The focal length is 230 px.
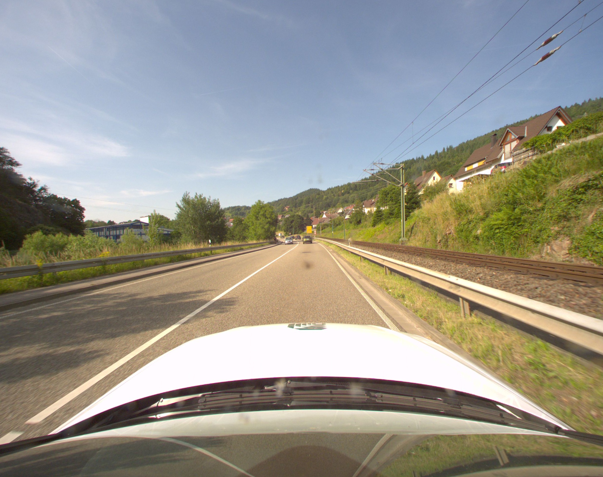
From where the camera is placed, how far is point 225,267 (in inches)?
465

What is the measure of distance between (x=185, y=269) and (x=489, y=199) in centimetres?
1643

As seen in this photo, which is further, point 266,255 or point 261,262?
point 266,255

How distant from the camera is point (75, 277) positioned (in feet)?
27.4

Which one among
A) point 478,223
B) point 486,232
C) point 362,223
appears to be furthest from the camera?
point 362,223

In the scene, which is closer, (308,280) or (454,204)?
(308,280)

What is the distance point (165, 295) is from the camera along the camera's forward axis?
602cm

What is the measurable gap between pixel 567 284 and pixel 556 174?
835cm

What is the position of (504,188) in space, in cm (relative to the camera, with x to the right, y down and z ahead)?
(1076, -264, 1222)

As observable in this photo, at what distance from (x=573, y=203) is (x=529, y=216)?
1.43 m

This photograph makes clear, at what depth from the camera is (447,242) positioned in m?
15.3

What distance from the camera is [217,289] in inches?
260

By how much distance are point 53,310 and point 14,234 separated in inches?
3969

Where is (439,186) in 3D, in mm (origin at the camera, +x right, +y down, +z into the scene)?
(25448, -9514, 42788)

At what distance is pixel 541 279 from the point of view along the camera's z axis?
174 inches

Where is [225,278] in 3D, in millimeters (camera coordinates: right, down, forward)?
(-2773, 1425, 8531)

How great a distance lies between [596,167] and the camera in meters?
8.19

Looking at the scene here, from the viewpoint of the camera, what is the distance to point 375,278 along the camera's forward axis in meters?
7.31

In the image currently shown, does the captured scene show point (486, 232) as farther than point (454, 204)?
No

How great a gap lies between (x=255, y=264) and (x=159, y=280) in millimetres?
4964

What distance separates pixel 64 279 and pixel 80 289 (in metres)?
2.03

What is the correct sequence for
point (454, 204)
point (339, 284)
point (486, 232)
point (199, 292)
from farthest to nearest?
point (454, 204) > point (486, 232) > point (339, 284) > point (199, 292)

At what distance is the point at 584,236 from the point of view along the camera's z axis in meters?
7.85
